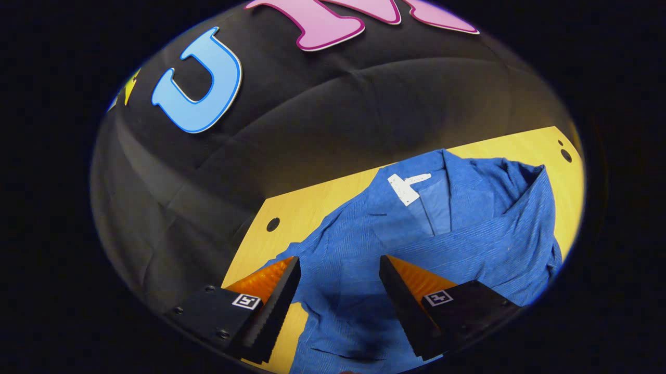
Q1. How far from the camera would you say point (318, 119) is?
A1. 304 mm

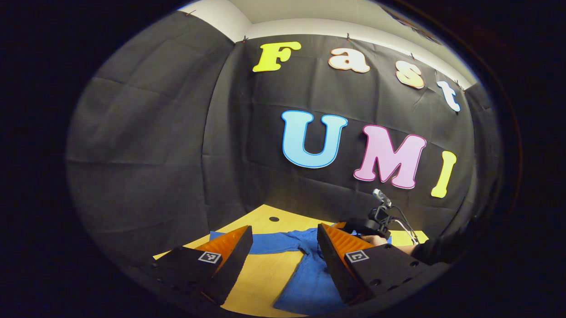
Q2. How far from the camera would you say point (393, 137) is?
A2. 527 mm

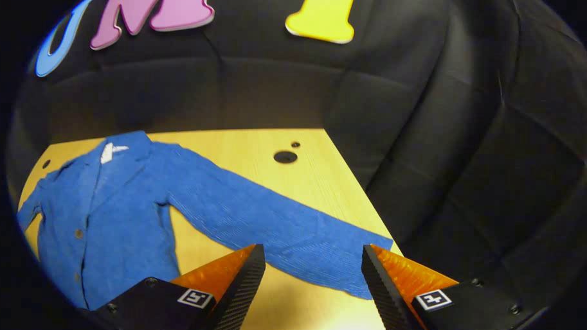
Q3. How far from the camera would you say point (260, 299) is?
A3. 206 mm

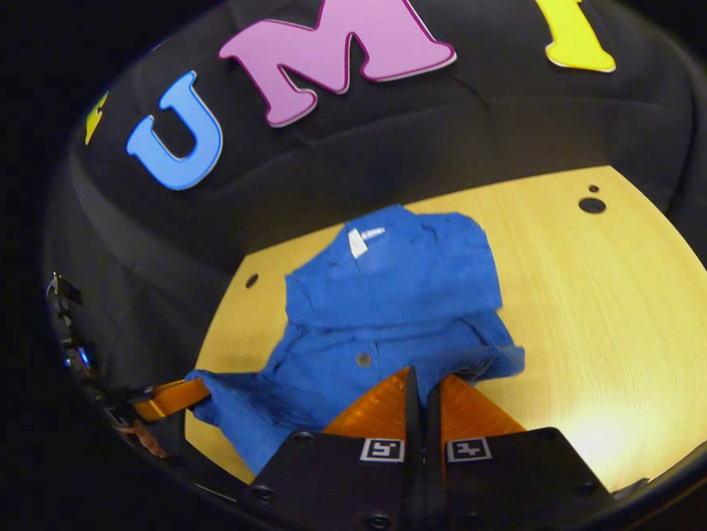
Q4. How far from the camera would you say point (538, 367) is?
A4. 221 mm

